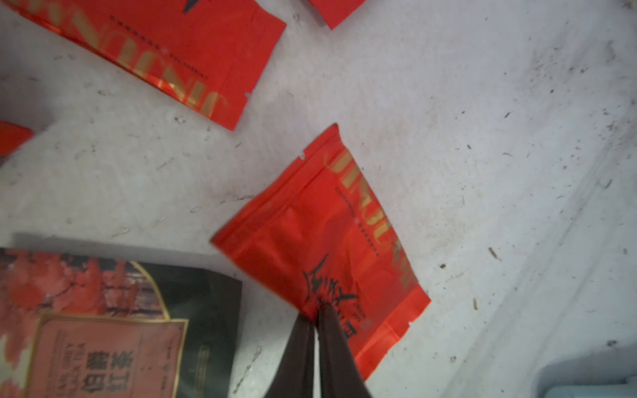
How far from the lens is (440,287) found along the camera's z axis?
126mm

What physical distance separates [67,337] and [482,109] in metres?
0.225

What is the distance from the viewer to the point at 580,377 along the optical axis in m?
0.146

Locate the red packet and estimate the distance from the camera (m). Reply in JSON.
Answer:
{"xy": [320, 221], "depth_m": 0.107}

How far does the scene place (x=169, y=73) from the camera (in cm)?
9.2

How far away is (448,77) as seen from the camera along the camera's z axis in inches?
5.11

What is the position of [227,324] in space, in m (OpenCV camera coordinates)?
(-0.038, 0.053, 0.098)

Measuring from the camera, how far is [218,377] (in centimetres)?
9.7

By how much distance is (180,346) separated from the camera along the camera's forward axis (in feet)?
0.307

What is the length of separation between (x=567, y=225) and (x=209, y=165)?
0.222 metres

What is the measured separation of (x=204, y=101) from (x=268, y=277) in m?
0.078

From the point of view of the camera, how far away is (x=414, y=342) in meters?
0.122

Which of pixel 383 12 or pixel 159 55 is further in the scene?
pixel 383 12

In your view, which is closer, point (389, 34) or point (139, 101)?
point (139, 101)

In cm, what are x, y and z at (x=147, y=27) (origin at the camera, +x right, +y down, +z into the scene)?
(-6.6, -6.1, 8.8)

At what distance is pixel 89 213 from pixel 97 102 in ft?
0.140

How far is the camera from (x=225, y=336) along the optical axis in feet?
0.320

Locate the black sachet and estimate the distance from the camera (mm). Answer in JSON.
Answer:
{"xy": [203, 310], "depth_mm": 96}

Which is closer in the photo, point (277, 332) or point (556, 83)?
point (277, 332)
